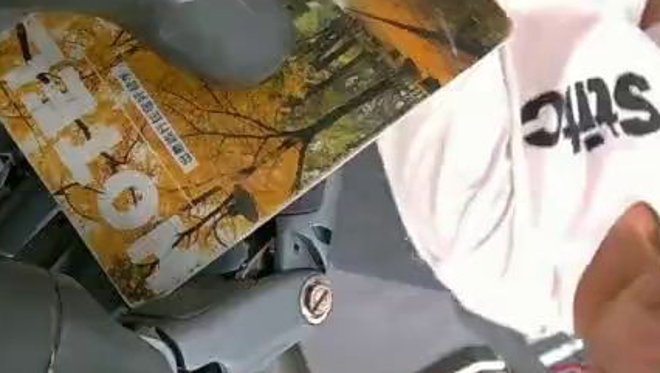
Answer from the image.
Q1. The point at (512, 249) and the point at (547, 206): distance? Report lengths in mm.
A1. 55 mm

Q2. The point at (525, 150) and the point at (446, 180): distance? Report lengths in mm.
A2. 84 mm

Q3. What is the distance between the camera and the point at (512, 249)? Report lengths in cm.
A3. 68.2 cm

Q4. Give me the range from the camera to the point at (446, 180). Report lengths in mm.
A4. 674 mm

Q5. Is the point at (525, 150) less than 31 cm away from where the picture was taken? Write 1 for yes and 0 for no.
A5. 0

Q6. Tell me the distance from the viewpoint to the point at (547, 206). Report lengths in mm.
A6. 674 mm

